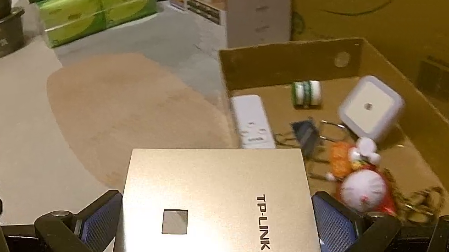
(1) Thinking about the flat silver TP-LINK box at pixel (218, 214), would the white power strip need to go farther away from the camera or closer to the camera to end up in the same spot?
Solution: Closer.
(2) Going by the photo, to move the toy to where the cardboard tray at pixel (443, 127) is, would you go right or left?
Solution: Right.
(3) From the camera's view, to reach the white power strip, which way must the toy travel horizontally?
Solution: Left.
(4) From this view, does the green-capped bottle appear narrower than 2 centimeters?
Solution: Nope.
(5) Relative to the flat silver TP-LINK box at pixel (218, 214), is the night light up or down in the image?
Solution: Up.
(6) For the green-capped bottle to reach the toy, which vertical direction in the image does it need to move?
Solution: Down.
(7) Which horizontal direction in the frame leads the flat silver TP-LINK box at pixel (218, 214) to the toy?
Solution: Right.
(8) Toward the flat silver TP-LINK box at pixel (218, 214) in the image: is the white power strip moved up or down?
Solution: Down.
